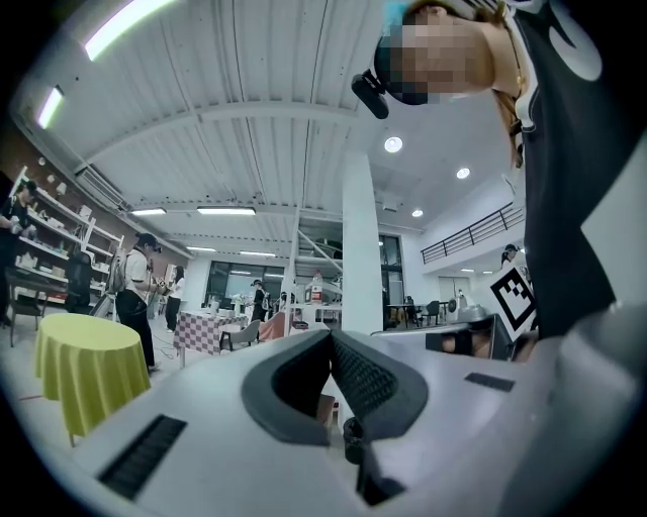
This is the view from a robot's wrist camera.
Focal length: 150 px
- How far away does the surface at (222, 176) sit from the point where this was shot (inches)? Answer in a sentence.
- The depth of the surface at (222, 176) is 81.1 in.
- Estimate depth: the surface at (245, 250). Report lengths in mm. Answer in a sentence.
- The surface at (245, 250) appears at a camera distance of 4631 mm.
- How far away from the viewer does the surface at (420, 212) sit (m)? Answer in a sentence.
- Seen from the camera, the surface at (420, 212) lies at a depth of 6.591 m.
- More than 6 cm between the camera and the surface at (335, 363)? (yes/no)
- yes
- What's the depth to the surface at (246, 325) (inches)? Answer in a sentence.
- The surface at (246, 325) is at a depth of 85.0 in.
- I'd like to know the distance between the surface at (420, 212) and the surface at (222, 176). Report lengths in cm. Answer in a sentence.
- Measured point to point, the surface at (420, 212) and the surface at (222, 176) are 777.4 cm apart.
